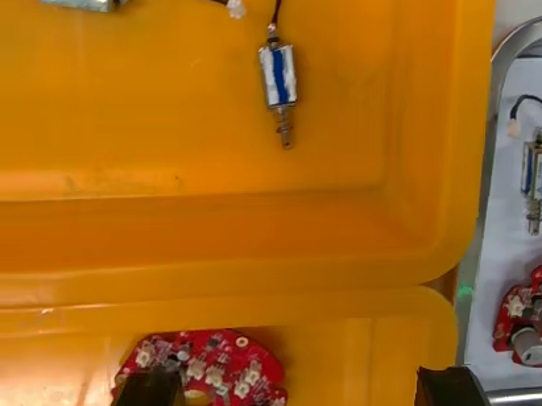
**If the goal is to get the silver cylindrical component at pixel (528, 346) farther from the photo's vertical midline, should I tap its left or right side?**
Left.

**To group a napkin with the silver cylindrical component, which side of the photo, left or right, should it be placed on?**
Right.

